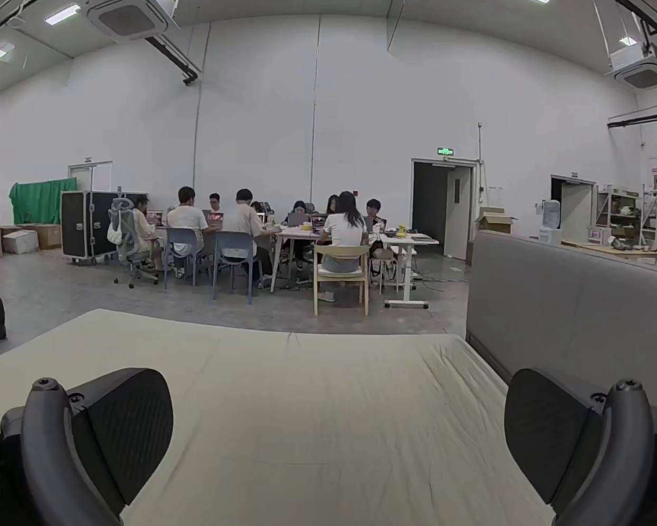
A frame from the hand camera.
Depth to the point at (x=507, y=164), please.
approximately 583.5 centimeters
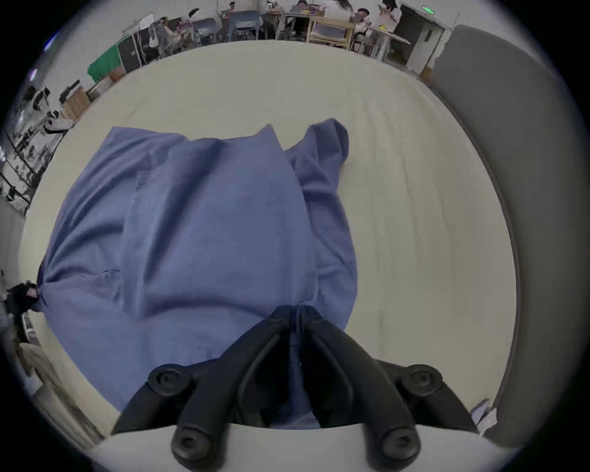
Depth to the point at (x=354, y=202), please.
approximately 17.7 centimeters
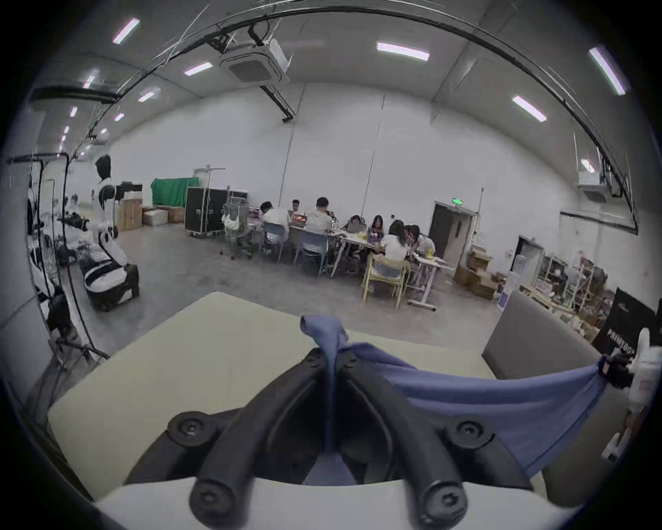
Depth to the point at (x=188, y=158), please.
approximately 590.2 centimeters
